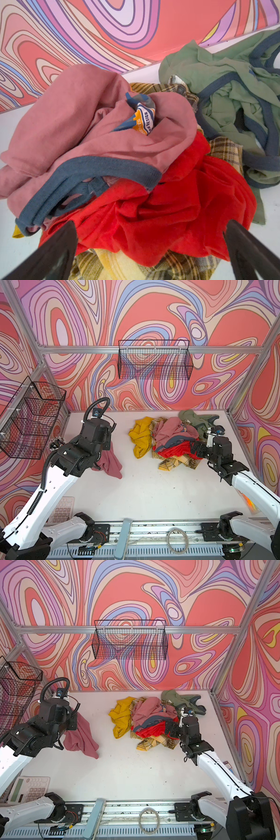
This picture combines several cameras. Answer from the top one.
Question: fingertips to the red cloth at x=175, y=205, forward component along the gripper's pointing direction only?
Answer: Roughly 5.6 cm

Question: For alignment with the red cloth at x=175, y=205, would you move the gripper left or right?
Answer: Right

